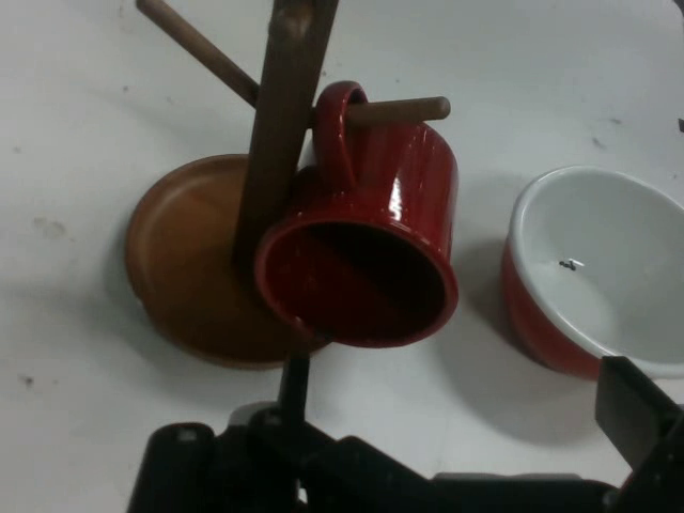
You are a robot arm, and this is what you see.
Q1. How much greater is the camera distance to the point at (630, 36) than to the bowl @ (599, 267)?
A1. Around 7.6in deeper.

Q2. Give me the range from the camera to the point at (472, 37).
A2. Around 23.3in.

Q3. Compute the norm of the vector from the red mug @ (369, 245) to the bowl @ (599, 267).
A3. It comes to 7.2in.

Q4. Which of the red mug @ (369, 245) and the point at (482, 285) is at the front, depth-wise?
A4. That's the red mug @ (369, 245).

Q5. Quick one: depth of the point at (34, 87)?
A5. 17.6in, roughly.

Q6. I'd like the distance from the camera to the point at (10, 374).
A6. Close to 13.5in.

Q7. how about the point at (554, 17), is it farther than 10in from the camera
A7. yes

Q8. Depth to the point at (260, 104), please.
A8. Estimated at 10.8in.

